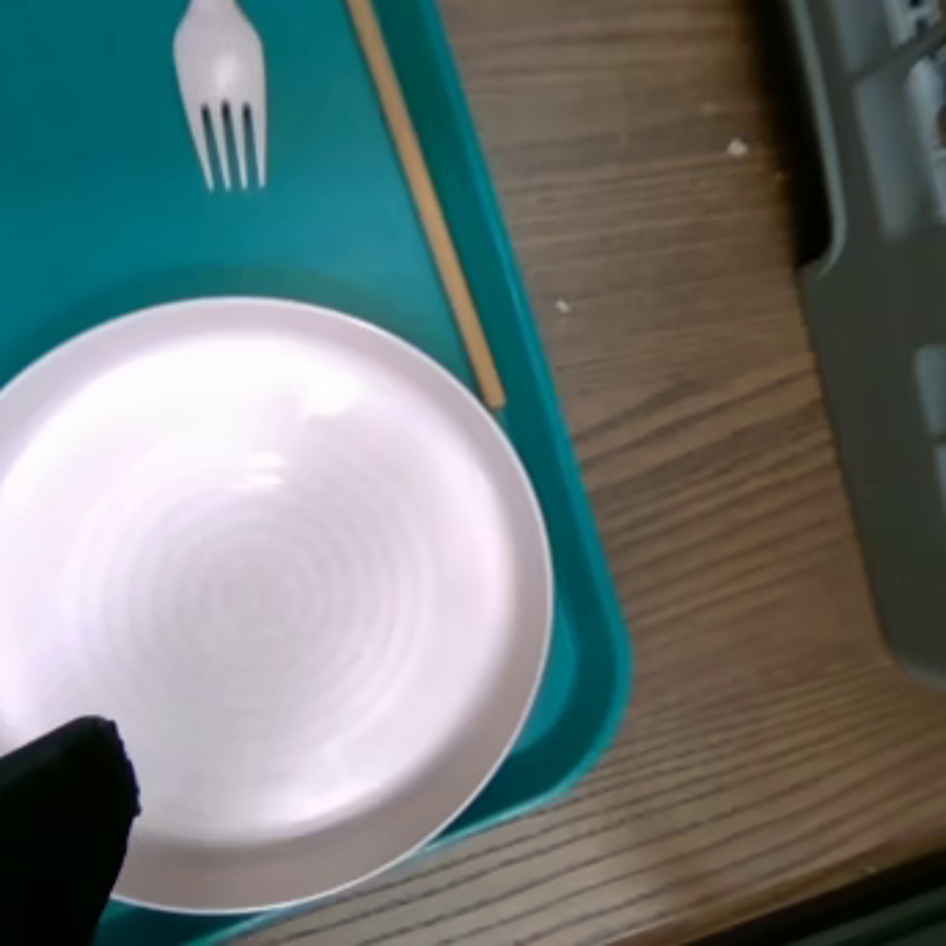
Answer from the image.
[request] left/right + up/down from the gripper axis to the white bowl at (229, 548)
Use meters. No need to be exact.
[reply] left by 0.10 m, down by 0.08 m
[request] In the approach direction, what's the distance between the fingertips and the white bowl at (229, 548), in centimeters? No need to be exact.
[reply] ~17 cm
